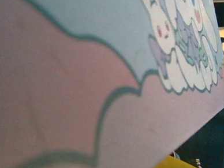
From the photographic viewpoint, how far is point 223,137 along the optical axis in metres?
0.61

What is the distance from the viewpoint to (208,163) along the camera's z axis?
1.997 ft

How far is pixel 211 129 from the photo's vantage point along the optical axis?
24.73 inches

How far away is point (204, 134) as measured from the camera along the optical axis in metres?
0.63

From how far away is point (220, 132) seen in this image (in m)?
0.62
